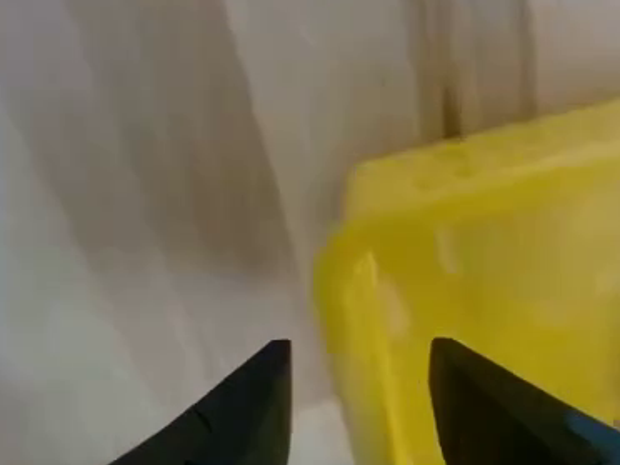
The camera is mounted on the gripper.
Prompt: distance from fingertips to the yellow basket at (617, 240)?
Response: Roughly 7.4 cm

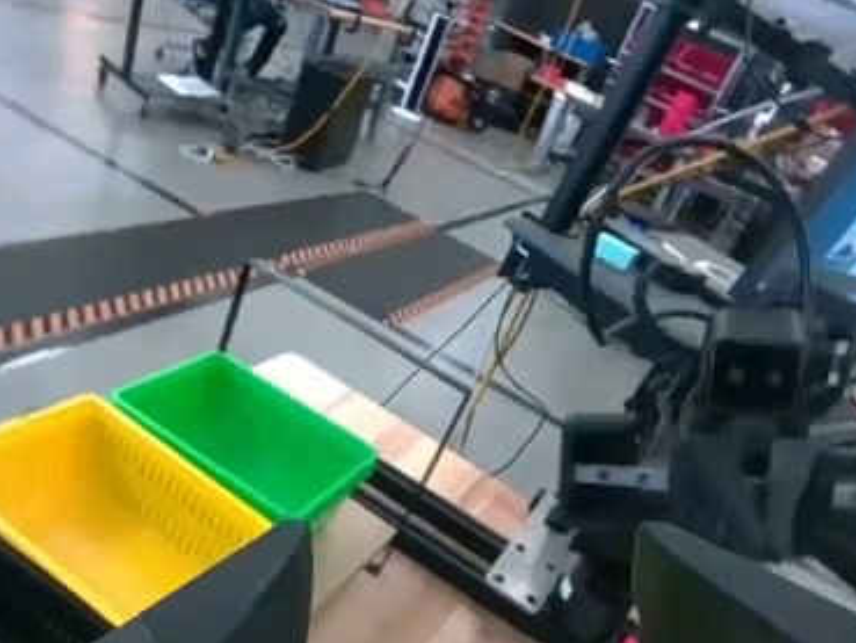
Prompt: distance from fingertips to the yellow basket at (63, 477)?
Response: Roughly 43.4 cm

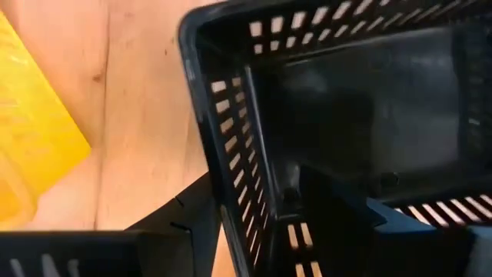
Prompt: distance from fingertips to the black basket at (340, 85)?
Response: Roughly 5.9 cm

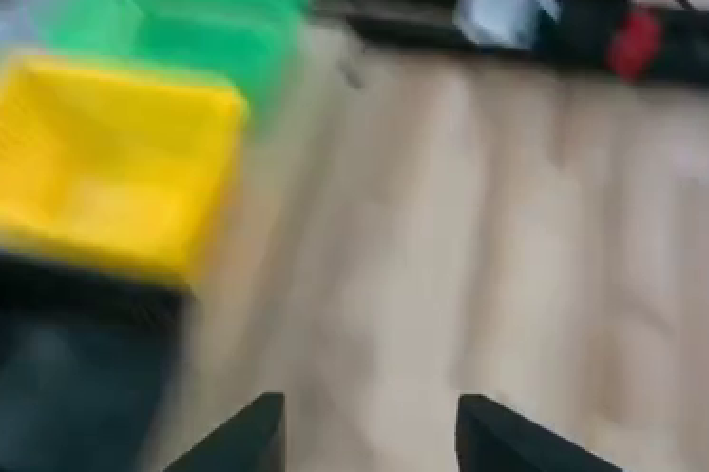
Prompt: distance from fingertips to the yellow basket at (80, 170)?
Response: Roughly 37.6 cm

